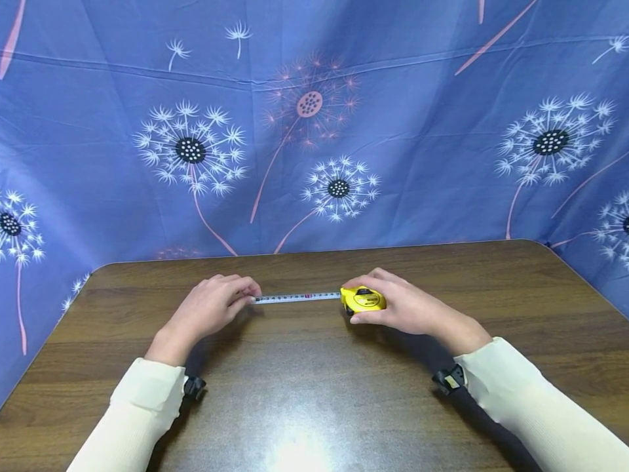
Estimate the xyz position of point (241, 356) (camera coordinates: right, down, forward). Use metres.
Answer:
(-0.121, 0.219, 0.491)

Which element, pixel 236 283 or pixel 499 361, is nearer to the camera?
pixel 499 361

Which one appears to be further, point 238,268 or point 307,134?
point 238,268

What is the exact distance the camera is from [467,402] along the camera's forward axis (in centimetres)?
44.2

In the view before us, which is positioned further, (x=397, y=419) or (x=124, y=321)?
(x=124, y=321)

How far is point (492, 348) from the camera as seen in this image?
0.375m

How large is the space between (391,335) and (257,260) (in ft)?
1.074

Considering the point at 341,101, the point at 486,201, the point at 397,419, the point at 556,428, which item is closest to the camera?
the point at 556,428

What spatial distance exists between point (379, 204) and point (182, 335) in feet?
1.446

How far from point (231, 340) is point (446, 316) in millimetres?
342

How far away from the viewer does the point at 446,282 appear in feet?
2.067

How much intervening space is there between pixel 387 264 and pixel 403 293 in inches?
9.17

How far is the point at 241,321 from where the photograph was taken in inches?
21.24

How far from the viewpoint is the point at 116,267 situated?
2.153ft

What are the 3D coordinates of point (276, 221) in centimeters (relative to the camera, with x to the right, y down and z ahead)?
(-8.0, -3.4, 63.2)

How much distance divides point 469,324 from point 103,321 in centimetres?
60.0

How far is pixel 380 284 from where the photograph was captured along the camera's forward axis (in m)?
0.466

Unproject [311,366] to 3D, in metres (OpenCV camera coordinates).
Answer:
(-0.006, 0.226, 0.478)

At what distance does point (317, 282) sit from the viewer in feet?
2.044

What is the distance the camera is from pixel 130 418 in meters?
0.322

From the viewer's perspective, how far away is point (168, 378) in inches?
13.85

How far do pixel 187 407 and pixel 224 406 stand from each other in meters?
0.053

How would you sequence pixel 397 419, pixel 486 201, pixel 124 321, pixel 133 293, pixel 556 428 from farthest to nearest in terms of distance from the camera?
pixel 486 201 > pixel 133 293 > pixel 124 321 > pixel 397 419 > pixel 556 428
